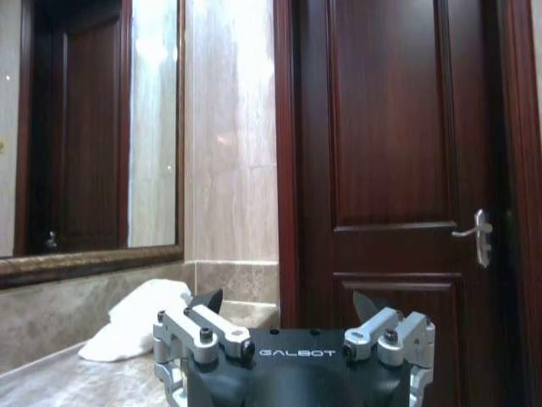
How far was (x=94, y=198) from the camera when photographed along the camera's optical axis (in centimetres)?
148.7

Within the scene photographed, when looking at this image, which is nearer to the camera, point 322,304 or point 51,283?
point 51,283

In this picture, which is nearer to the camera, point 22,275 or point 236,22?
point 22,275

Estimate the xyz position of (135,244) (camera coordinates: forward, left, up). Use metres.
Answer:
(1.264, 0.635, -0.128)

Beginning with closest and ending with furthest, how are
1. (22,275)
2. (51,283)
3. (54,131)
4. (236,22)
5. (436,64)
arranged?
(22,275) < (51,283) < (436,64) < (236,22) < (54,131)

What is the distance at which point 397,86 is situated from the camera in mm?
1065

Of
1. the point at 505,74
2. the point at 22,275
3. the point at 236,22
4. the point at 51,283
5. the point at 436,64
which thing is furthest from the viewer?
the point at 236,22

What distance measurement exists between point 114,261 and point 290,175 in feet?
2.047

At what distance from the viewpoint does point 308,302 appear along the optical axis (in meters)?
1.135

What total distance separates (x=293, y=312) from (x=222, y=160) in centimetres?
55.7

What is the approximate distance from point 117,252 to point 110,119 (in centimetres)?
91.3

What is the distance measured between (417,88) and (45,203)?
1957mm

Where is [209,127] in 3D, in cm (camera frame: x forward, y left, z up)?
(122.0, 28.5, 26.5)

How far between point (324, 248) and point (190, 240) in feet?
1.867

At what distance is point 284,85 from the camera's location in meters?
1.082

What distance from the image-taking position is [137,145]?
132.5cm

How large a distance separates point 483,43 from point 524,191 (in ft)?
1.372

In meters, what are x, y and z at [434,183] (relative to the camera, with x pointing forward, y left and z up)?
(1.007, -0.588, 0.066)

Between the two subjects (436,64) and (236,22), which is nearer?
(436,64)

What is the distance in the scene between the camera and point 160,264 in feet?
3.239

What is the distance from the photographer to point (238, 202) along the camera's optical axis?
1.149 metres

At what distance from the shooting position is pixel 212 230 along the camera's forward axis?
3.868 ft

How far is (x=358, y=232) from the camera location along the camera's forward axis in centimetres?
108.7
